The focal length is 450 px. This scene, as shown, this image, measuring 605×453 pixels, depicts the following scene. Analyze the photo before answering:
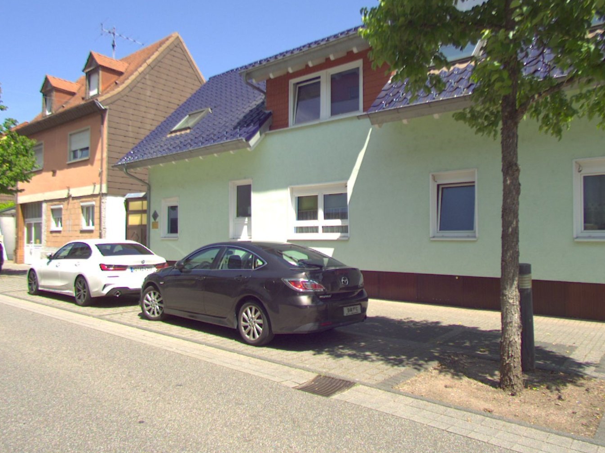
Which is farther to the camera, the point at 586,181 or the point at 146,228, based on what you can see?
the point at 146,228

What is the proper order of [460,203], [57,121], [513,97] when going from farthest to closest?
[57,121] → [460,203] → [513,97]

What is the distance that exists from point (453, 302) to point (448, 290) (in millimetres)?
263

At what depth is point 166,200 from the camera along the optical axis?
16.1 metres

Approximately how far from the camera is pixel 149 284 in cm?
840

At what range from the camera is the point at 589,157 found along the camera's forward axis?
310 inches

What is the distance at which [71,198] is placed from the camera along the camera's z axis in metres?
20.7

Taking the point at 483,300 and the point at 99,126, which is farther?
the point at 99,126

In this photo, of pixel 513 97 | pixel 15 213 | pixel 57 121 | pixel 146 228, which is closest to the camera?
pixel 513 97

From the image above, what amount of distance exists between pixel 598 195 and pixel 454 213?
265 centimetres

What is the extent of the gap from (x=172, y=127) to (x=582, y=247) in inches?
543

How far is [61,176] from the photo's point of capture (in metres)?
21.4

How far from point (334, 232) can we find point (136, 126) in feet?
41.1

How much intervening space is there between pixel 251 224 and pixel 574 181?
27.7 ft

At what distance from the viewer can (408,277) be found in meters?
10.0

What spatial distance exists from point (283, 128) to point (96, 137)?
10.6 meters

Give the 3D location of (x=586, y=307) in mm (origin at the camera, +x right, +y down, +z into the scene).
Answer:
(5025, 1395, 7895)

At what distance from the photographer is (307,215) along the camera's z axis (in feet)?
40.9

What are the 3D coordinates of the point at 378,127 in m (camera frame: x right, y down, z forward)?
(1.69, -2.14, 9.91)

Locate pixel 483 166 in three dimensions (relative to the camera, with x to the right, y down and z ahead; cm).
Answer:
(367, -118, 903)

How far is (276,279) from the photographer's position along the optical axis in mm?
5981

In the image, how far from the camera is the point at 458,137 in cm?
938

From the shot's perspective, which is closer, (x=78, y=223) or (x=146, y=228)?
(x=146, y=228)
